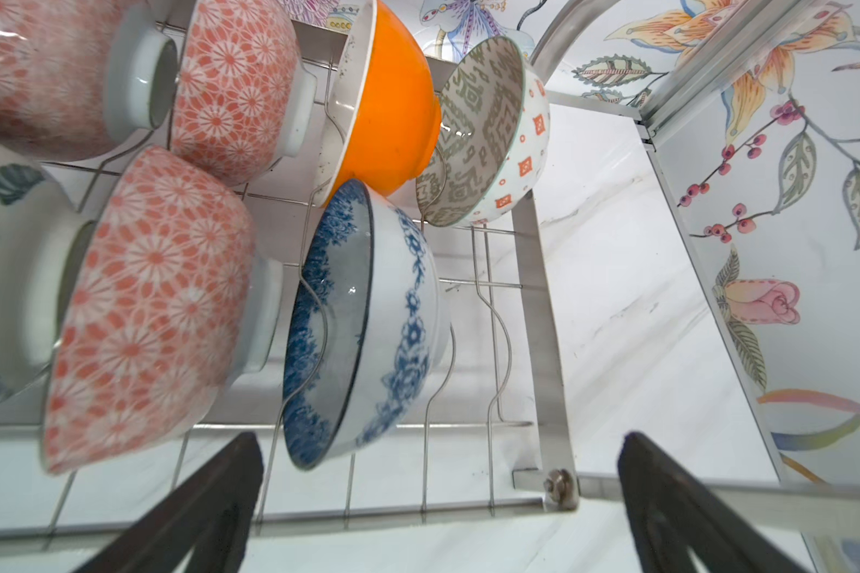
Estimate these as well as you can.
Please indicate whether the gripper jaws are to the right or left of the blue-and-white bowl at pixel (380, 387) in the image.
right
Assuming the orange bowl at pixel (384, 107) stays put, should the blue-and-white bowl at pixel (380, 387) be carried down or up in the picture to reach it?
up
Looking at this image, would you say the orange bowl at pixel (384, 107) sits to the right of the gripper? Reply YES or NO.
NO
